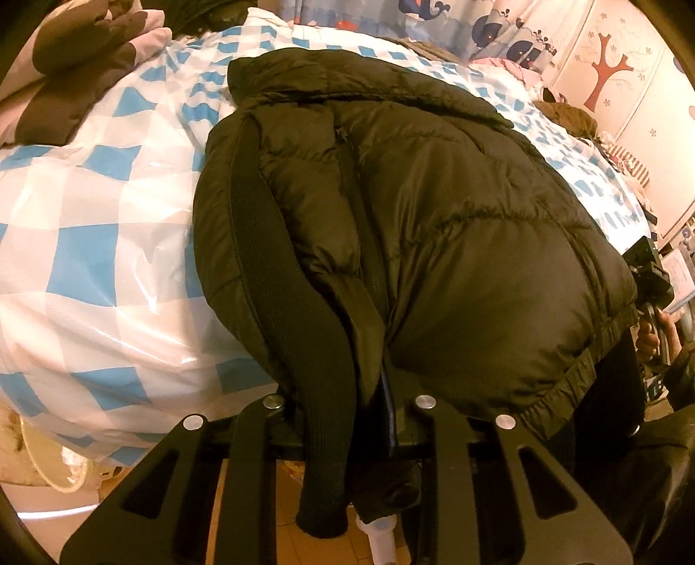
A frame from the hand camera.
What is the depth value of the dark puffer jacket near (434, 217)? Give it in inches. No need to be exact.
6 in.
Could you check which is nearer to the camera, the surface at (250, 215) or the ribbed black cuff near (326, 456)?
The ribbed black cuff near (326, 456).
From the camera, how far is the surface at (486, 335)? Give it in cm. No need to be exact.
12 cm.
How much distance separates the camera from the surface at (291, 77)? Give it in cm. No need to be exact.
22 cm.
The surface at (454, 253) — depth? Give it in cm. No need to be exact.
14 cm.
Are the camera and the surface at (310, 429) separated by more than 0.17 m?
No.
